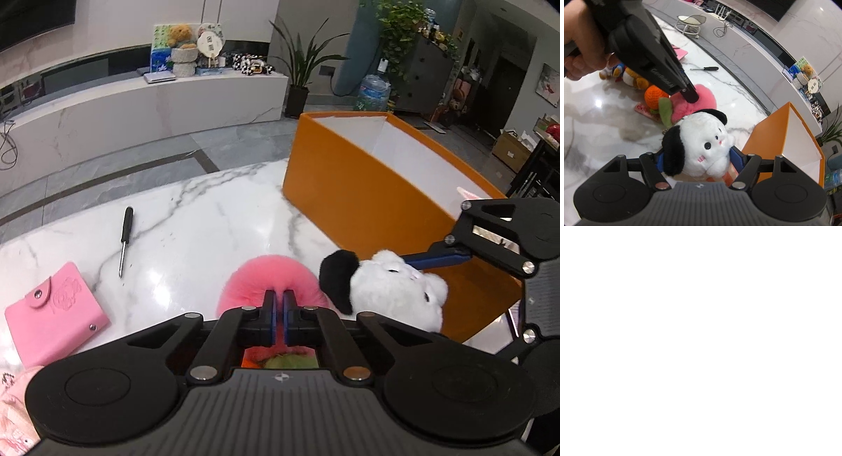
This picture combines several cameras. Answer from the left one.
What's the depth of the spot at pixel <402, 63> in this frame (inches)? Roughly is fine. 73 in
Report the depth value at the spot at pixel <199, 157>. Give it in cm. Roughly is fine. 113 cm
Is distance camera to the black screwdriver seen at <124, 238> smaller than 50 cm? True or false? True
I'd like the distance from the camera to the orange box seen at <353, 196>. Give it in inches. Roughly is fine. 10 in
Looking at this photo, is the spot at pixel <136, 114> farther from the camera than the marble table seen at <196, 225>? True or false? True
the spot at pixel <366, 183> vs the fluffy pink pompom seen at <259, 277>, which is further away The spot at pixel <366, 183>
